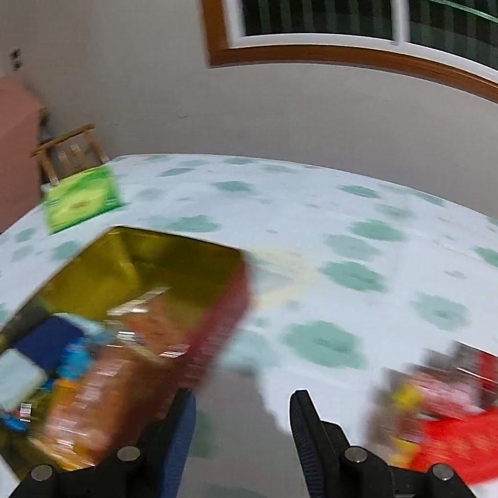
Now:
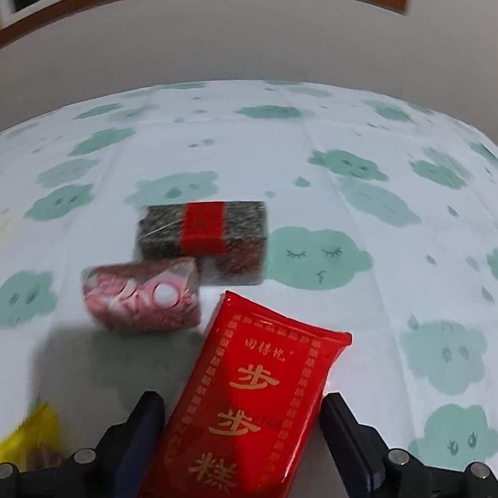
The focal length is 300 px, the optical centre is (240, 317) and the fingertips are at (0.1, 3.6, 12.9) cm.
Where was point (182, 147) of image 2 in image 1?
[442, 272]
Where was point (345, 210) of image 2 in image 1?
out of view
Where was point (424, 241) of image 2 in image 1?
out of view
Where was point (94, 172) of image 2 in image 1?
[381, 263]
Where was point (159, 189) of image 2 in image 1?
[432, 306]
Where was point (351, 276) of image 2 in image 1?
out of view
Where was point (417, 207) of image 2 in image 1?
out of view
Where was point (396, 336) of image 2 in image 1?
out of view
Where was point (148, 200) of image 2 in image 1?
[426, 312]
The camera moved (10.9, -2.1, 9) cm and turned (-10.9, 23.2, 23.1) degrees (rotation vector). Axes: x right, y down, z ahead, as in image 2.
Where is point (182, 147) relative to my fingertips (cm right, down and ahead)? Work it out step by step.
Match in image 1: (442, 272)
Lens distortion: too large to triangulate
Estimated depth ≈ 22.5 cm
Right of the camera ≈ -5.0 cm
Down from the camera ≈ -14.6 cm
Offset = (right, down, depth) - fingertips = (-5.0, -14.6, 22.5) - (0.1, 3.6, 12.9) = (-5.1, -18.2, 9.6) cm
Would closing now pinch that exact spot? no
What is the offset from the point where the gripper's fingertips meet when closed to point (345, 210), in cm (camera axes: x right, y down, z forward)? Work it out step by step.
Match in image 1: out of view, so can't triangulate
Estimated depth ≈ 18.6 cm
Right of the camera ≈ 7.1 cm
Down from the camera ≈ -7.3 cm
Offset = (right, down, depth) - fingertips = (7.1, -7.3, 18.6) - (0.1, 3.6, 12.9) = (7.0, -10.9, 5.7) cm
Would closing now pinch that exact spot? no
